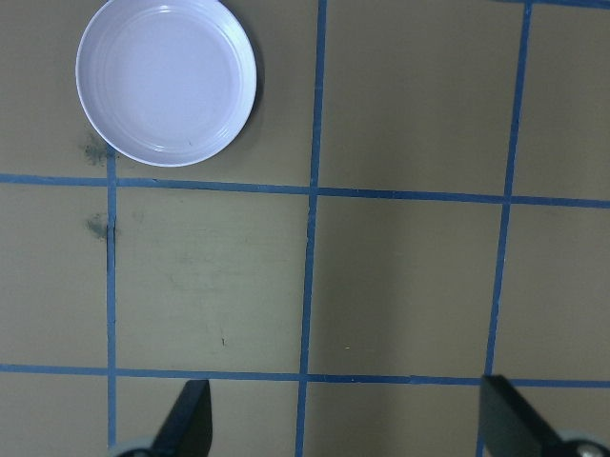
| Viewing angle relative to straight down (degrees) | 7° |
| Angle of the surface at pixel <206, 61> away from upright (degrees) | 89° |
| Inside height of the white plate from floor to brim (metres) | 0.020m |
